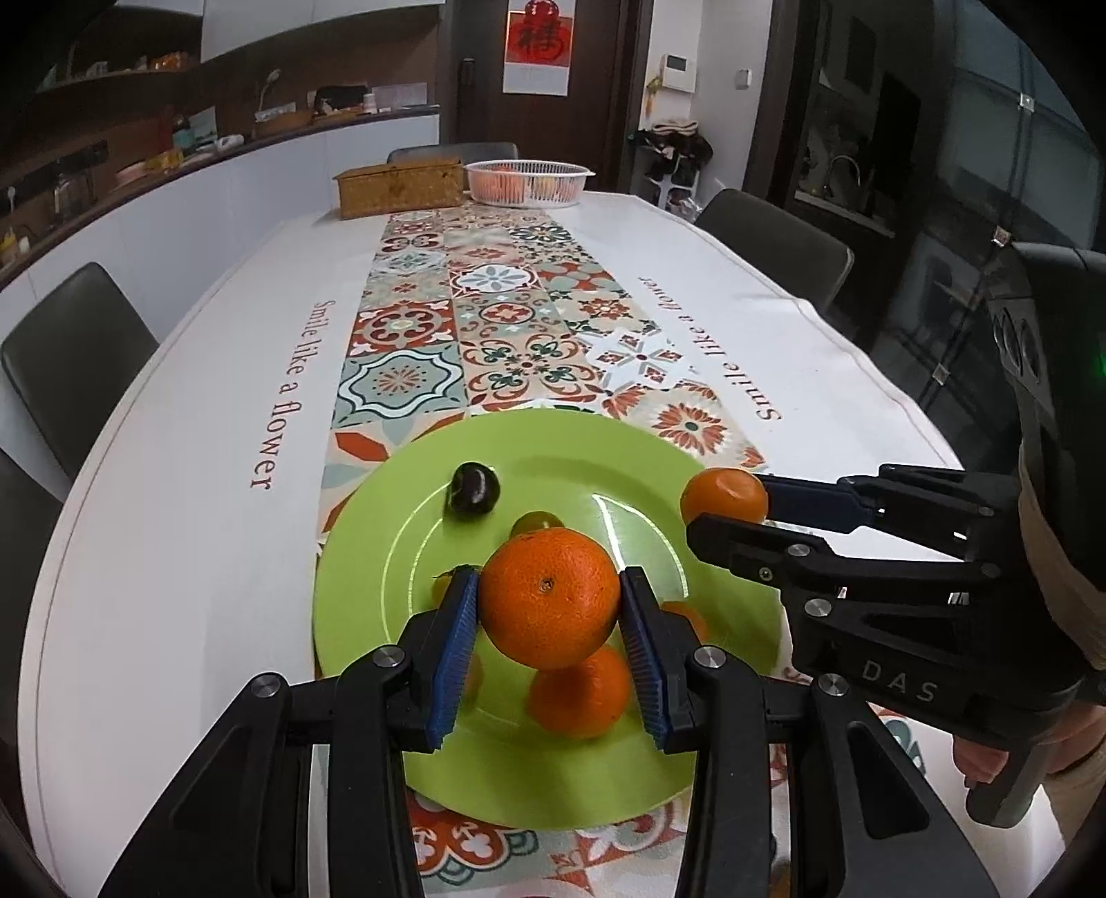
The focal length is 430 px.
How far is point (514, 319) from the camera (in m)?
0.38
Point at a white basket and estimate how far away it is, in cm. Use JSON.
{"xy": [504, 182], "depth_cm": 69.0}
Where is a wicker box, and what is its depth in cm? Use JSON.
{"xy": [432, 182], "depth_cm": 67.2}
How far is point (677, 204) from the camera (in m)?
1.70
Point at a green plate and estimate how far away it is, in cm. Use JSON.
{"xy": [605, 475], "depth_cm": 24.1}
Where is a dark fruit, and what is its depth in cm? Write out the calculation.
Pixel: (474, 488)
Opposite edges: (466, 515), (483, 464)
Size in the image = sqrt((483 - 466)^2 + (515 - 464)^2) = 54 px
Physical size ≈ 2.7 cm
Depth = focal length * physical size / size in the image = 430 * 2.7 / 54 = 21.5 cm
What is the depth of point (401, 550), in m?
0.20
